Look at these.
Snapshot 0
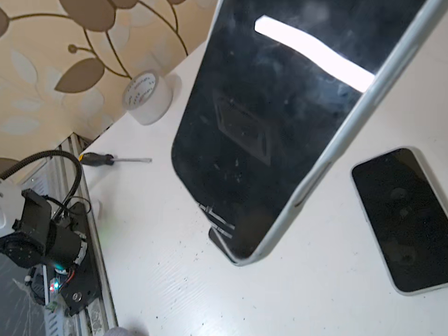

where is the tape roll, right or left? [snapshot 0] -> left
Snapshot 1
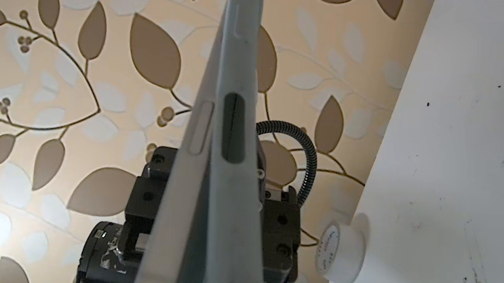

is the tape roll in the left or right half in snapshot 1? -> right
